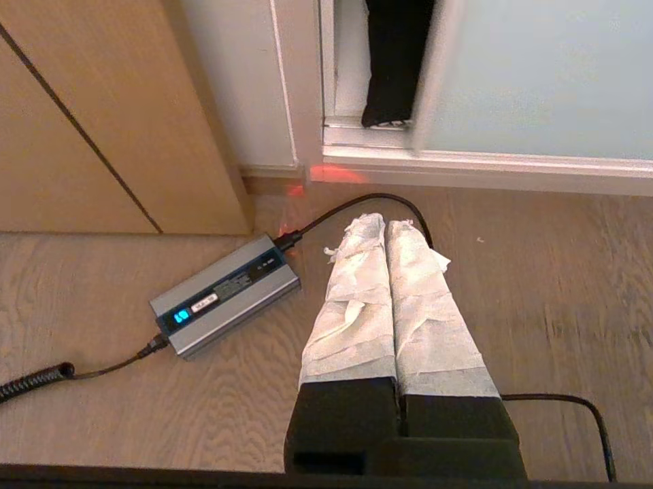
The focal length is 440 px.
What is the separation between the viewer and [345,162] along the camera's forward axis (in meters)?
0.813

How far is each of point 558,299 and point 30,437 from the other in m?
0.870

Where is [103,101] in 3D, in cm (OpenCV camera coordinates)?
(-24.7, -15.9, 49.8)

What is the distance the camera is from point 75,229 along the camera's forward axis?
780mm

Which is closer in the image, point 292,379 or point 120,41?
point 120,41

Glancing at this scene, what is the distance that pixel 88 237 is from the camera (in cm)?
82.2

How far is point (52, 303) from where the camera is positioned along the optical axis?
0.768m

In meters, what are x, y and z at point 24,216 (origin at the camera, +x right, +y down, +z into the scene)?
(-0.498, -0.045, 0.743)

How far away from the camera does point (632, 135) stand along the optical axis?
0.736 meters

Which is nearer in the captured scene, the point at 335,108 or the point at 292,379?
the point at 292,379

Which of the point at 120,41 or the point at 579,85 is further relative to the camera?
the point at 579,85

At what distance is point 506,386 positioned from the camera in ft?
2.246

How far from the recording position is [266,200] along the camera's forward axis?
0.846m

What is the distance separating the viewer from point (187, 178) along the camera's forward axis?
2.084ft

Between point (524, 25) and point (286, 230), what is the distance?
487 mm

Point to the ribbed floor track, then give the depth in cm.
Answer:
(364, 134), 81.7 cm

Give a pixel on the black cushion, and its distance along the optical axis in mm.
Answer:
[393,62], 783 mm

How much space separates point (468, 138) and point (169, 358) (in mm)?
624

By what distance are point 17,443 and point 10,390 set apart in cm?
8.1

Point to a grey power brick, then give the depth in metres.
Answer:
[225, 294], 0.709 metres
